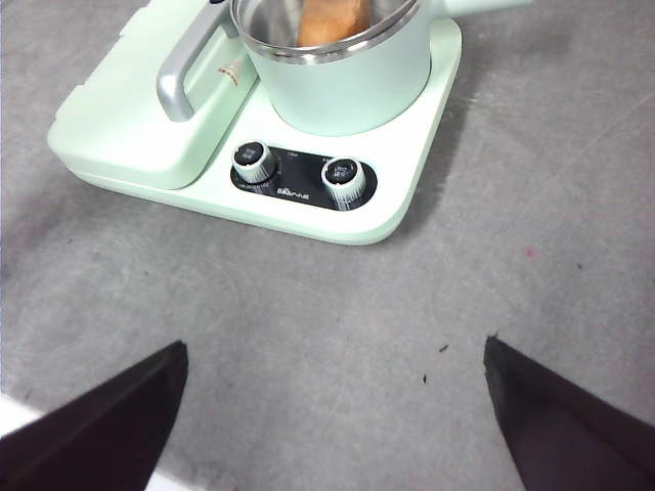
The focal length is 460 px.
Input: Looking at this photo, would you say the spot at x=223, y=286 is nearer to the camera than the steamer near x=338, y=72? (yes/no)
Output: no
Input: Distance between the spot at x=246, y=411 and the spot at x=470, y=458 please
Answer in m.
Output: 0.169 metres
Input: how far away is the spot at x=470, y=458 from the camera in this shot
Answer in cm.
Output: 31.4 centimetres
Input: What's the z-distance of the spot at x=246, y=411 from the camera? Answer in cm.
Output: 36.3 centimetres
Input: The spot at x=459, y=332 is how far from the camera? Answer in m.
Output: 0.357 metres
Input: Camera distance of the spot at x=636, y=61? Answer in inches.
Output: 17.6 inches
